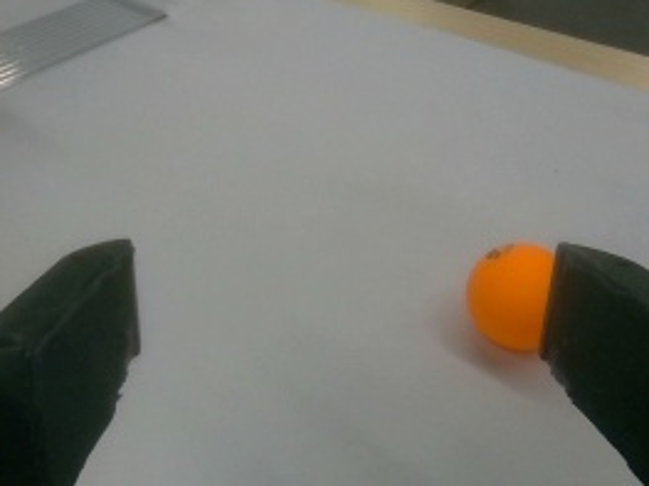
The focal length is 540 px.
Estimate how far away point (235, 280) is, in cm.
25.0
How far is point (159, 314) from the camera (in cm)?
23.8
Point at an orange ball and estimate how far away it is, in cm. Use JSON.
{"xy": [507, 294], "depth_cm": 19.5}
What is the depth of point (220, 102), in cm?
36.0
